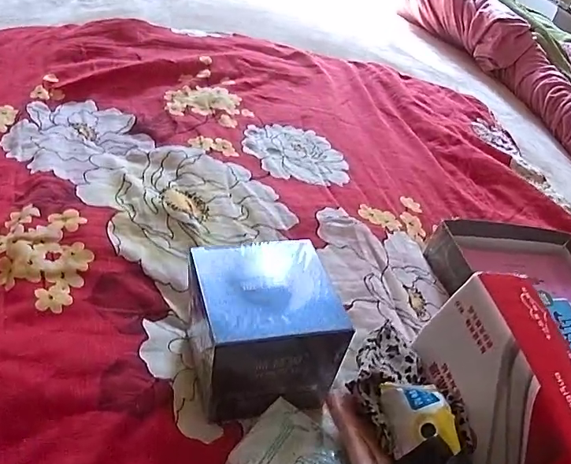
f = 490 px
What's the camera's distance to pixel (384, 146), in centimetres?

55.8 centimetres

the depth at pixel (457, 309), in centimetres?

28.2 centimetres

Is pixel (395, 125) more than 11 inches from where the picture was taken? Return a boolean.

true

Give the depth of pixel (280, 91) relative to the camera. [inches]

23.4 inches

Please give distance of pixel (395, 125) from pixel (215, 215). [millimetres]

332 millimetres

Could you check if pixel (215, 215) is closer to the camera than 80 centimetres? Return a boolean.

true

